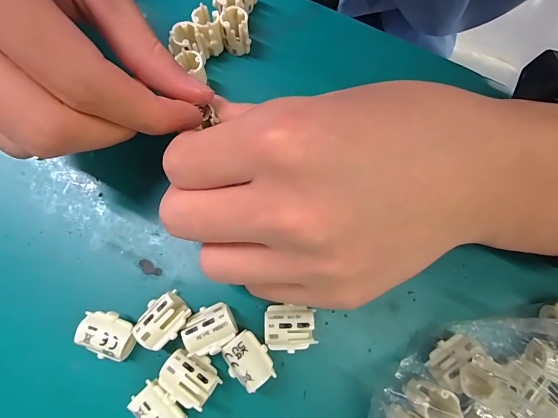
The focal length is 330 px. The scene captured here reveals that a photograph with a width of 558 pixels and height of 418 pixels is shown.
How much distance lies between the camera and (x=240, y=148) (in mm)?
103

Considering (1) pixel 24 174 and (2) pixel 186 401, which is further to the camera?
(1) pixel 24 174

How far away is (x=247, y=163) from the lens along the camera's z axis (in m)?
0.102

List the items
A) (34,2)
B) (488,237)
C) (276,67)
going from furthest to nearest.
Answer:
(276,67) > (488,237) > (34,2)

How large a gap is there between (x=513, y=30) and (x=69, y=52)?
443 millimetres

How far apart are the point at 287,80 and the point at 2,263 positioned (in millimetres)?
174

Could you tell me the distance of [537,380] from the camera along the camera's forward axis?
136 mm

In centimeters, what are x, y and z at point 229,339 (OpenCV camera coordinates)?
(-2.1, 5.6, 14.2)

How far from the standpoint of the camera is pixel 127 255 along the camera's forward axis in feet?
0.536

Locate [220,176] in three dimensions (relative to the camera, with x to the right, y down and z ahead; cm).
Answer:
(-1.9, -1.1, 11.0)

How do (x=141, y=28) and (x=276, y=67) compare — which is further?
(x=276, y=67)

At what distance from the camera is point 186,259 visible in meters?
0.162

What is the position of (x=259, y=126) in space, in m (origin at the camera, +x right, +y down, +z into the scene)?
(-0.006, -0.025, 0.099)

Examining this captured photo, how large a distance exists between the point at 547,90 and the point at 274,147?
0.461 ft

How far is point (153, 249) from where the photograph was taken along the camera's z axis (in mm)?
164

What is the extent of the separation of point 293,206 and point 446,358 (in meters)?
0.102

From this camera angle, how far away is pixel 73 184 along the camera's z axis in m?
0.172

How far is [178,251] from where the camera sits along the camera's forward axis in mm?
164

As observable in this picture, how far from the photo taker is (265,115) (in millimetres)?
100

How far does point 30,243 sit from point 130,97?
0.100 metres

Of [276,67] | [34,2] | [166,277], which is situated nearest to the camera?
[34,2]

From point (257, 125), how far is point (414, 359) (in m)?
0.125
